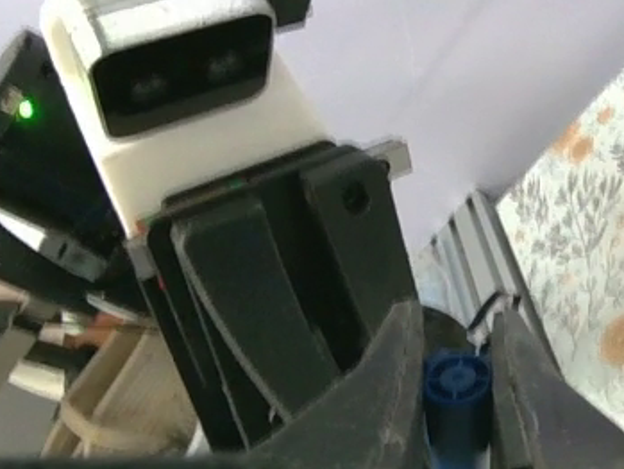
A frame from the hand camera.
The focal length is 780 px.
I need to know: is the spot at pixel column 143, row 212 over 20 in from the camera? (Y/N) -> N.
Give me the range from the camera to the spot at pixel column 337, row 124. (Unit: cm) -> 77.2 cm.
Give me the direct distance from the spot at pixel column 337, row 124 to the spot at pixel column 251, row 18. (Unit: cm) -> 60.2 cm.
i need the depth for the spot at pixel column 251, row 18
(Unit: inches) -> 6.9 in.
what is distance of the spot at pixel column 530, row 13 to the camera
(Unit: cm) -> 70.7 cm.
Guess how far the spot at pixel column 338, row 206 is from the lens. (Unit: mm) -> 198 mm.
